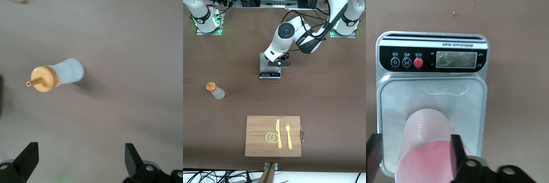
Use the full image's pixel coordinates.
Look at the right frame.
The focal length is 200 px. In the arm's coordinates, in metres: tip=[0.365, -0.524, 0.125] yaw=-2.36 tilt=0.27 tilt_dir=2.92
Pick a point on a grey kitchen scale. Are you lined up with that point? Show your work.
Grey kitchen scale: pixel (432, 97)
Where the gripper would land: (408, 92)
Offset right in the picture ≈ 0.031 m
Offset up in the picture ≈ -0.008 m
Picture right, in the arm's axes = (cos(yaw), sin(yaw)) = (cos(-2.36), sin(-2.36)) = (-0.710, -0.704)
Picture up, in the arm's axes = (-sin(yaw), cos(yaw)) = (0.704, -0.710)
Move = offset right · picture right + offset up · picture up = 0.031 · (-0.710, -0.704) + (-0.008) · (0.704, -0.710) = (-0.028, -0.016) m
Target = tip + move = (0.365, -0.524) + (-0.028, -0.016) = (0.337, -0.540) m
Length of the move = √((-0.028)² + (-0.016)²) = 0.032 m
Lined up (within 0.02 m)? 0.032 ≥ 0.02, so no
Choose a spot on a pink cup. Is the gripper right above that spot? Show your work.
Pink cup: pixel (427, 150)
Where the gripper would land: (408, 92)
Offset right in the picture ≈ 0.014 m
Offset up in the picture ≈ -0.032 m
Picture right, in the arm's axes = (cos(yaw), sin(yaw)) = (cos(-2.36), sin(-2.36)) = (-0.710, -0.704)
Picture up, in the arm's axes = (-sin(yaw), cos(yaw)) = (0.704, -0.710)
Move = offset right · picture right + offset up · picture up = 0.014 · (-0.710, -0.704) + (-0.032) · (0.704, -0.710) = (-0.032, 0.013) m
Target = tip + move = (0.365, -0.524) + (-0.032, 0.013) = (0.333, -0.511) m
Length of the move = √((-0.032)² + 0.013²) = 0.035 m
Lined up (within 0.02 m)? 0.035 ≥ 0.02, so no
